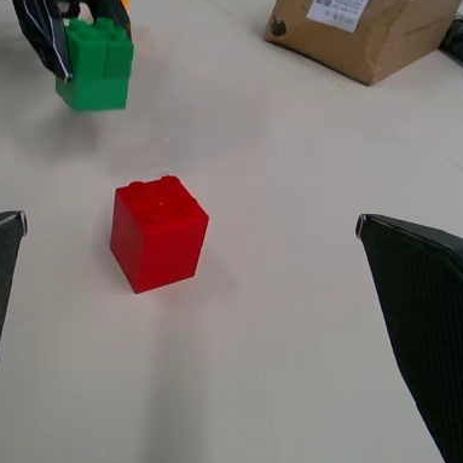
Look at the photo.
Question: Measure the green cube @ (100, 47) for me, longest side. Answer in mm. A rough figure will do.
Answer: 48

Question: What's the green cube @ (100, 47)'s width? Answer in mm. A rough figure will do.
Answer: 32

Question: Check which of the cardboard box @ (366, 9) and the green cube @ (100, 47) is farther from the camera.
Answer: cardboard box

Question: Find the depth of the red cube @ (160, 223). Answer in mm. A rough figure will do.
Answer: 184

